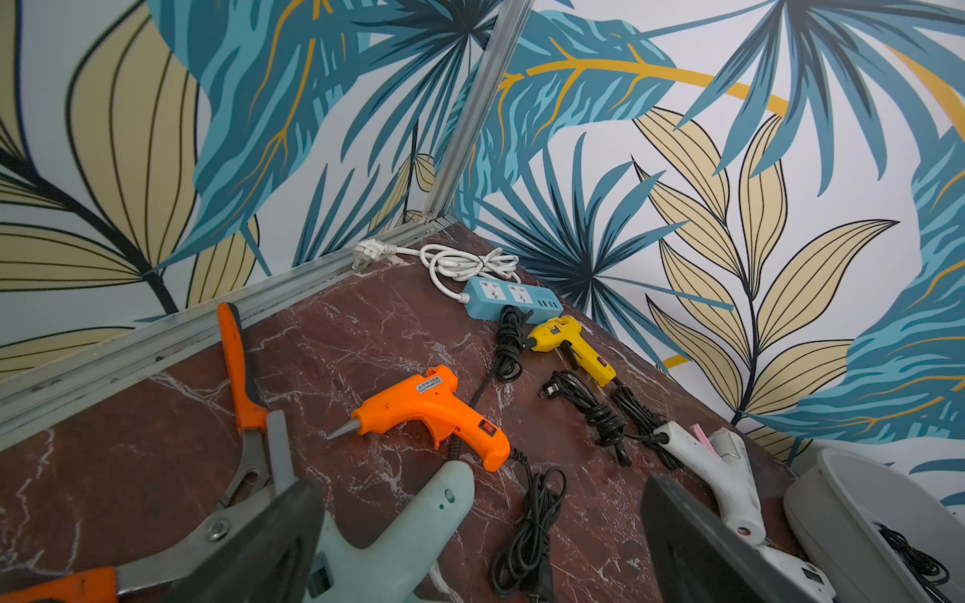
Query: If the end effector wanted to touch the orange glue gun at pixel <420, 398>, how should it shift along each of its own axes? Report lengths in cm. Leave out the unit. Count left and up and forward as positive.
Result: +5.4, -12.0, +16.8
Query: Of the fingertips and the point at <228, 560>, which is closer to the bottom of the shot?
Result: The point at <228, 560>.
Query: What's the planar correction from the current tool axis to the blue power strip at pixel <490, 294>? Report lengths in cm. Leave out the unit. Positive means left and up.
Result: -1.3, -11.3
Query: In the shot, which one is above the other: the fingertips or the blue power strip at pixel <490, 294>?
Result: The blue power strip at pixel <490, 294>.
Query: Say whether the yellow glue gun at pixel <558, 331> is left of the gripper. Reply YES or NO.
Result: NO.
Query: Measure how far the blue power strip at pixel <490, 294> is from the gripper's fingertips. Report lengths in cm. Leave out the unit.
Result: 36.8
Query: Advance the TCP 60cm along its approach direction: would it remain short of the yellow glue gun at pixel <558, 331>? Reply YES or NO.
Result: NO.
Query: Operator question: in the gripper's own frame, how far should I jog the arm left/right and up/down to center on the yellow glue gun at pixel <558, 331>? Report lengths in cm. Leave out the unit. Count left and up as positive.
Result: -10.8, -16.6
